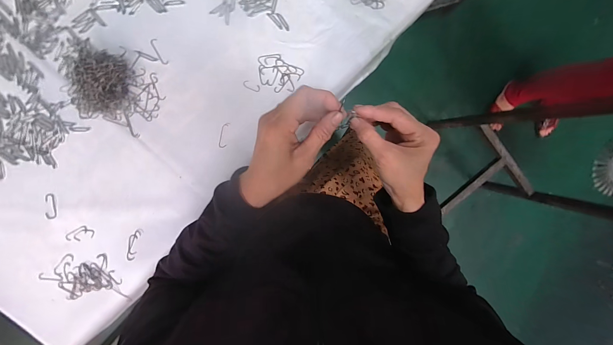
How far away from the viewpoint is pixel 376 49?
458 mm

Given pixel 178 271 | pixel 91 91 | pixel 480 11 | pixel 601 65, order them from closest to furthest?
pixel 178 271 < pixel 91 91 < pixel 601 65 < pixel 480 11

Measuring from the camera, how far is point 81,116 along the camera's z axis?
0.43 meters

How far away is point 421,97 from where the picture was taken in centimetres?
139.0

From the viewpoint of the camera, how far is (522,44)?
110.7 centimetres

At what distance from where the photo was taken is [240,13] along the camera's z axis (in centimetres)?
42.7

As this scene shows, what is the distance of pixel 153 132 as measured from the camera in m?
0.44

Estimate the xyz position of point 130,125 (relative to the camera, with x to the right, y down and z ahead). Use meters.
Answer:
(-0.297, -0.078, 0.436)

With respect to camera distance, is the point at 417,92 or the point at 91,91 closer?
the point at 91,91

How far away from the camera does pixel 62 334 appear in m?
0.47

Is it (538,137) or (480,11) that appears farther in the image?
(538,137)

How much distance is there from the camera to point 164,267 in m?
0.33

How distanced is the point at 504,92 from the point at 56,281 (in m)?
1.65

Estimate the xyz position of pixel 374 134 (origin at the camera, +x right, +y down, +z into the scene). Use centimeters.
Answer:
(7.2, -4.0, 27.2)

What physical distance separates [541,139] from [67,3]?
177.5 centimetres

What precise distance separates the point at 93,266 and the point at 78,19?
0.41 m

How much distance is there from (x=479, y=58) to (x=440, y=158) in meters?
0.49

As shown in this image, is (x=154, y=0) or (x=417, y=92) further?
(x=417, y=92)

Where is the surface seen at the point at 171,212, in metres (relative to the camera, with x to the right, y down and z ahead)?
(-0.237, 0.071, 0.453)

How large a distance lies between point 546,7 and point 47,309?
6.835 feet

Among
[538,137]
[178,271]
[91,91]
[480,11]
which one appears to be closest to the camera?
[178,271]

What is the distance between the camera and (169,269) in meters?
0.32

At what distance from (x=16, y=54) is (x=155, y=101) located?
0.22m
